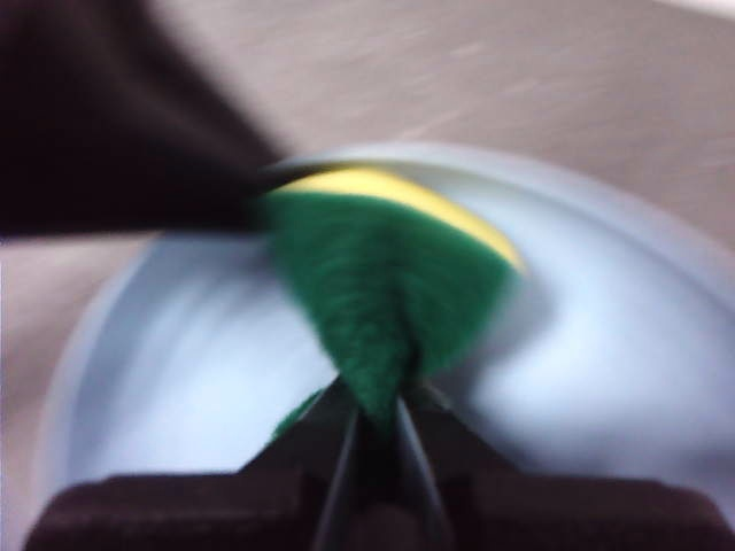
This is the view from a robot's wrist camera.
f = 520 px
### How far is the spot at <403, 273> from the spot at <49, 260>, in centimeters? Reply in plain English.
About 41 cm, straight-line.

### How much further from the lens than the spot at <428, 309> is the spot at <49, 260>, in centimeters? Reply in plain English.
Close to 29 cm.

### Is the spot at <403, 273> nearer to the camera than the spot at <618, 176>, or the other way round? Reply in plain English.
The spot at <403, 273>, I think.

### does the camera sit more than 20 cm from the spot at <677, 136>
Yes.

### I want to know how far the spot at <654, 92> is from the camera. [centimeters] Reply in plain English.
47 cm.

